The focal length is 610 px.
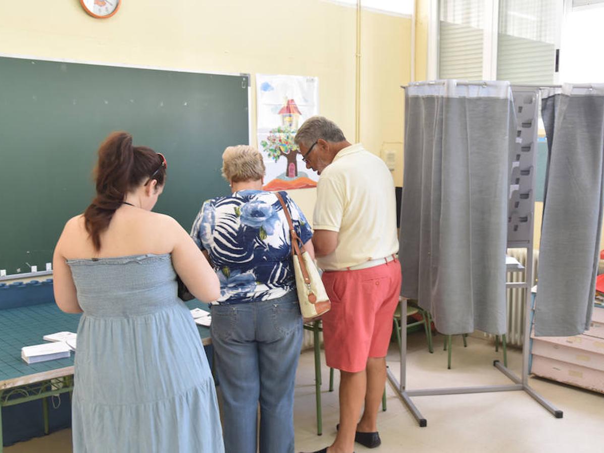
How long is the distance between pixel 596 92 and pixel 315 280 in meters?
1.73

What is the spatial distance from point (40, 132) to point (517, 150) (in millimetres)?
2387

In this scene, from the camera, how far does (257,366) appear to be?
2328mm

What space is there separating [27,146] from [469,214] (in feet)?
6.89

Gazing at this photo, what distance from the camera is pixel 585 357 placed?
345cm

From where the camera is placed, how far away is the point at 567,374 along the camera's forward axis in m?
3.54

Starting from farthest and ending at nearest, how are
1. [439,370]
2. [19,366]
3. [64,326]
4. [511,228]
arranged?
1. [439,370]
2. [511,228]
3. [64,326]
4. [19,366]

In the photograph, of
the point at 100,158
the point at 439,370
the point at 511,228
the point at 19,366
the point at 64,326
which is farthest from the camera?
the point at 439,370

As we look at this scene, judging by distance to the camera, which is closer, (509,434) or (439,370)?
(509,434)

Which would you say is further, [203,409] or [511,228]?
[511,228]

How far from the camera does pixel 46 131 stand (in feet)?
9.49

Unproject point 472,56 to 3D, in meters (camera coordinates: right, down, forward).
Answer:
(1.23, -1.22, 4.35)

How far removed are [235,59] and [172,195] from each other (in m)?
0.89

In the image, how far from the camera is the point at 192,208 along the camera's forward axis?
346cm

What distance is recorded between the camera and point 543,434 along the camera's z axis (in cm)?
301

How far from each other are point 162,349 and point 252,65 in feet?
7.46

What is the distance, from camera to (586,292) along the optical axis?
2.99m

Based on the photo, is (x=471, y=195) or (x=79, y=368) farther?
(x=471, y=195)

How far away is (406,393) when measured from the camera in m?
3.44

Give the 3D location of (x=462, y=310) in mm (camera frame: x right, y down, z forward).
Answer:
(779, 406, 2934)

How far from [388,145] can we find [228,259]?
8.57ft

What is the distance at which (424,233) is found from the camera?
10.0ft

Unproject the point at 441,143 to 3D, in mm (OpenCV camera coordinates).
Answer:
(662, -394, 2883)
